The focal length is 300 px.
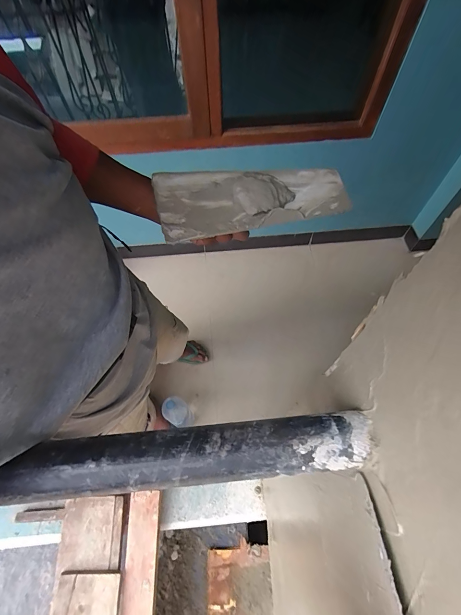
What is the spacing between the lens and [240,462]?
231 mm

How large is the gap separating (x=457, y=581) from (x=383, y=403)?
100 millimetres

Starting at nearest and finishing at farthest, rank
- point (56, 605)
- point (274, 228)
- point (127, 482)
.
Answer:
point (127, 482), point (56, 605), point (274, 228)

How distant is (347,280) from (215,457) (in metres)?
1.46

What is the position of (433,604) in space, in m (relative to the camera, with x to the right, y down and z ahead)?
(0.121, 0.176, 0.176)

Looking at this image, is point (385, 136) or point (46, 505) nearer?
point (46, 505)

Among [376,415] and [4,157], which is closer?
[4,157]

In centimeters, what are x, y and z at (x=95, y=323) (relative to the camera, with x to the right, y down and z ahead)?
(-14.8, 1.7, 32.5)

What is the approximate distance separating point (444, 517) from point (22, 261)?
12.09 inches

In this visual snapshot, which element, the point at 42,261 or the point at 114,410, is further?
the point at 114,410

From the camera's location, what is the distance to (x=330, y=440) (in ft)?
0.78

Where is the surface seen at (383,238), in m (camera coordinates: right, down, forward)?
(0.877, -0.397, 1.697)

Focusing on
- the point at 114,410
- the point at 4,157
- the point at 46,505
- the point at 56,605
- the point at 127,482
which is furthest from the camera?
the point at 46,505

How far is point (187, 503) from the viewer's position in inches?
41.16

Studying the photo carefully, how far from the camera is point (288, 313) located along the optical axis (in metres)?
1.59

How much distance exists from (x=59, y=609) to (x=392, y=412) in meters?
1.24

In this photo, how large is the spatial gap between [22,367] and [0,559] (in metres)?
1.48

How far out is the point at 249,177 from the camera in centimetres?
42.9

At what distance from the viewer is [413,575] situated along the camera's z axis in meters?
0.19

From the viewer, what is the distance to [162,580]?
43.76 inches

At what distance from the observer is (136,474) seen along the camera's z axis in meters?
0.23

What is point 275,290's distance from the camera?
65.23 inches

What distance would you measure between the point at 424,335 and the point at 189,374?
1.32 meters
